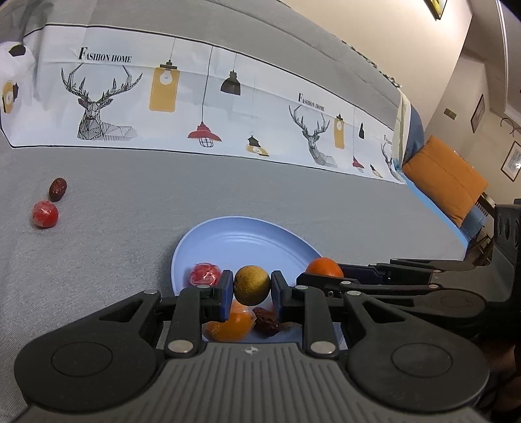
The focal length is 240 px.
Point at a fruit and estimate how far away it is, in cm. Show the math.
Location: (252, 284)
Edge pixels: (252, 265), (252, 305)
Apparent size = 305 - 265 = 40 px
Actual size ~ 2.4 cm
Distance = focal length * actual size / apparent size = 240 * 2.4 / 40 = 14.4 cm
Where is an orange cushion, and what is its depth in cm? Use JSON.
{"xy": [442, 175], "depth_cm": 116.0}
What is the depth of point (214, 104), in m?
0.541
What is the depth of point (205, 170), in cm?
43.2
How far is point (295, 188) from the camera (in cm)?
51.2
